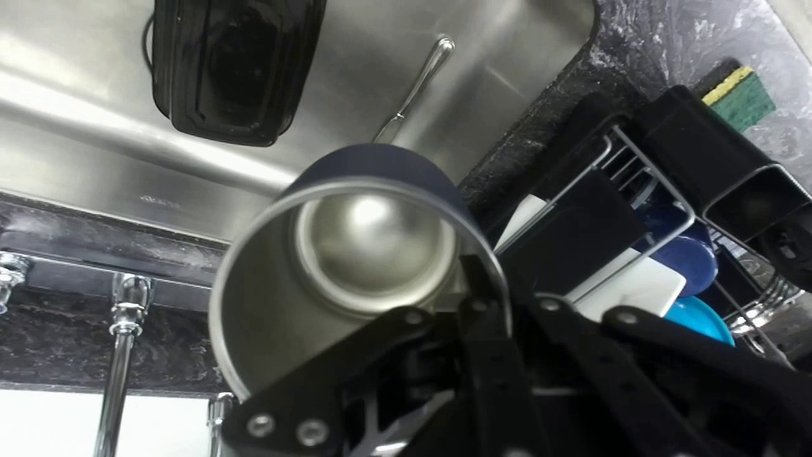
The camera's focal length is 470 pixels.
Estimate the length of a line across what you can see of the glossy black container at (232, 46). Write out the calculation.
Real size ≈ 15.7 cm
Opposite edges: (153, 72), (307, 72)
Apparent size = 307 - 153 = 154 px
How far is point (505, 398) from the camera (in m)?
0.084
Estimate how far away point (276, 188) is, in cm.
64.1
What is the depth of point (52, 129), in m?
0.491
